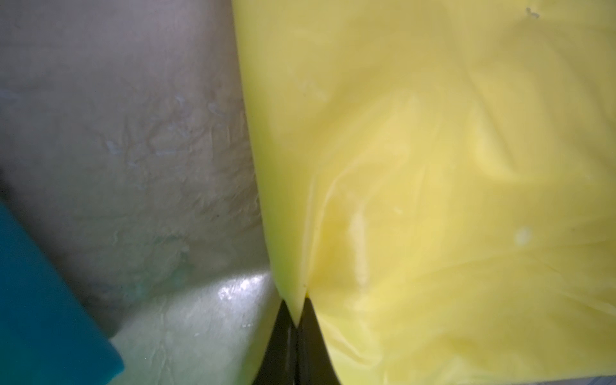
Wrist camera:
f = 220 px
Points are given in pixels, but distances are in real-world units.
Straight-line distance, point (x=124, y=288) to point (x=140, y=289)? 0.6 cm.
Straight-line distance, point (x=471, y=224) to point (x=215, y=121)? 12.9 cm.
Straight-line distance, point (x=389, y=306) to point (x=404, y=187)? 5.4 cm.
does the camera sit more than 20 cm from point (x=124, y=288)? No.
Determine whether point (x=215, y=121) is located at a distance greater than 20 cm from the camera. No.
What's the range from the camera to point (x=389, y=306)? 10.3 cm.
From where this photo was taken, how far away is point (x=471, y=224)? 10.8 cm.
